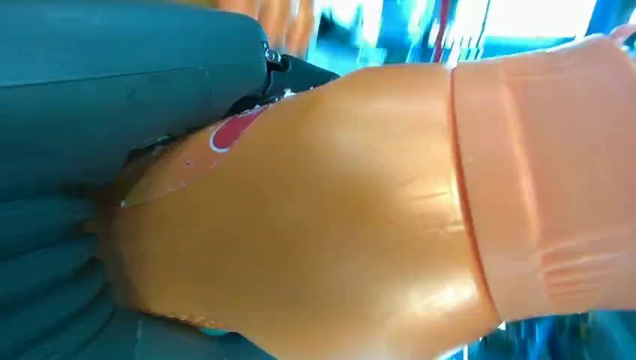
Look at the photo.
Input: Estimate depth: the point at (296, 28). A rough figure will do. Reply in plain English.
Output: The estimated depth of the point at (296, 28) from the camera is 52 centimeters.
